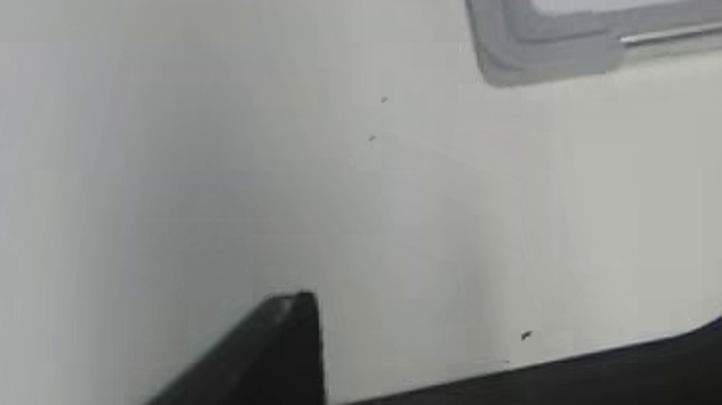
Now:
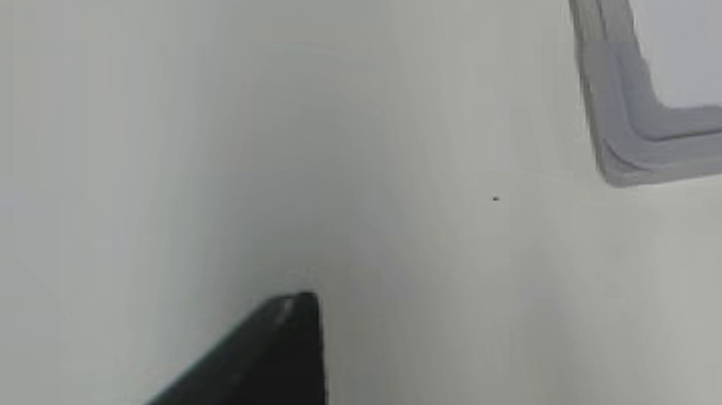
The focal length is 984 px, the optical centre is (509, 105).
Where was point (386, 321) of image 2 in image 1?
[276, 217]
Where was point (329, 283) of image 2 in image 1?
[221, 183]
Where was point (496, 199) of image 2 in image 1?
[382, 101]
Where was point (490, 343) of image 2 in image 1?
[377, 235]
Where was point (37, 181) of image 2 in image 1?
out of view
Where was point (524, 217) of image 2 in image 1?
[409, 117]
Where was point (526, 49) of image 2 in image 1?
out of view
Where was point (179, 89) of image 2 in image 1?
out of view
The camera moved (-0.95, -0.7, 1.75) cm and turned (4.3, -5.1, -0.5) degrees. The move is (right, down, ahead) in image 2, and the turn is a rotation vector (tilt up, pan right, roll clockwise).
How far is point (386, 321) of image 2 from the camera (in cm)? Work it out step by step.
In image 1: (276, 217)
Lens distortion: small
With the camera's turn undone = (276, 217) rotated by (-4.3, 5.1, 0.5) degrees = (364, 288)
Disparity in y = 288 - 321 = -33 px
Pixels from centre = 288 - 105 = 183 px
Depth = (focal length × move down - pixels from centre × move ahead) / disparity = (984 × (-0.7) - 183 × 1.75) / (-33) = (-688.8 - 320.25) / (-33) = -1009.05 / (-33) = 30.6 cm
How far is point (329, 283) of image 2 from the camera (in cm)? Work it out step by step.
In image 1: (221, 183)
Lens distortion: small
With the camera's turn undone = (221, 183) rotated by (-4.3, 5.1, 0.5) degrees = (311, 253)
Disparity in y = 253 - 283 = -30 px
Pixels from centre = 253 - 105 = 148 px
Depth = (focal length × move down - pixels from centre × move ahead) / disparity = (984 × (-0.7) - 148 × 1.75) / (-30) = (-688.8 - 259) / (-30) = -947.8 / (-30) = 31.6 cm
